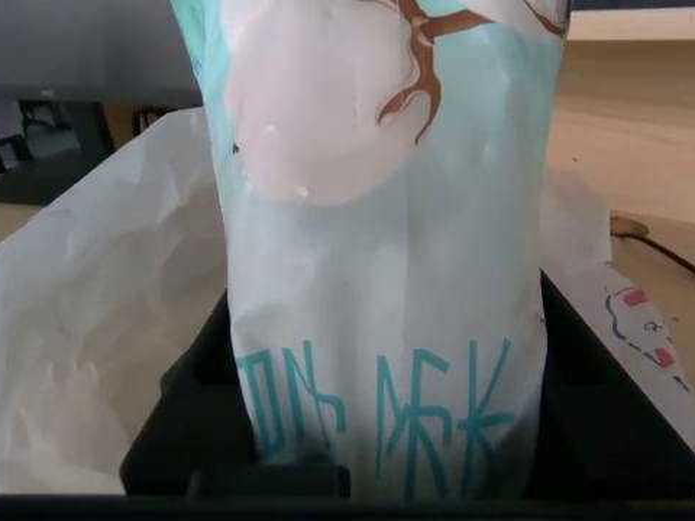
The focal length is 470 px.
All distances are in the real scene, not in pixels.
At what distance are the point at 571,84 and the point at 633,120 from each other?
0.199 ft

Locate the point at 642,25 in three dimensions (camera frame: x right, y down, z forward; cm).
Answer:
(21.9, -17.5, 35.1)

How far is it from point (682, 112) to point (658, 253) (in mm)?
124

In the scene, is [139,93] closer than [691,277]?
No

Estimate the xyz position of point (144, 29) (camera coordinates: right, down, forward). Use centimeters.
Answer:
(-21.8, -24.7, 50.7)

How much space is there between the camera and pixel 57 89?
1.903ft

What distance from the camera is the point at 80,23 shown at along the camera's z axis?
53.8 cm

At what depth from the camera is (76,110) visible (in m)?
0.622

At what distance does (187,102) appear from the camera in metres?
0.515

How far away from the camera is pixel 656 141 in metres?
0.397

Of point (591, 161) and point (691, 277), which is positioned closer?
point (691, 277)

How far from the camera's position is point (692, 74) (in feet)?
1.199

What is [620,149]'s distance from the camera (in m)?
0.416

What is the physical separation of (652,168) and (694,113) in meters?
0.051

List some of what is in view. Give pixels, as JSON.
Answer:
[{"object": "pack", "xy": [388, 290]}]

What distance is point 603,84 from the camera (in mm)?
403

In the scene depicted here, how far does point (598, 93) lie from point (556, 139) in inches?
2.05
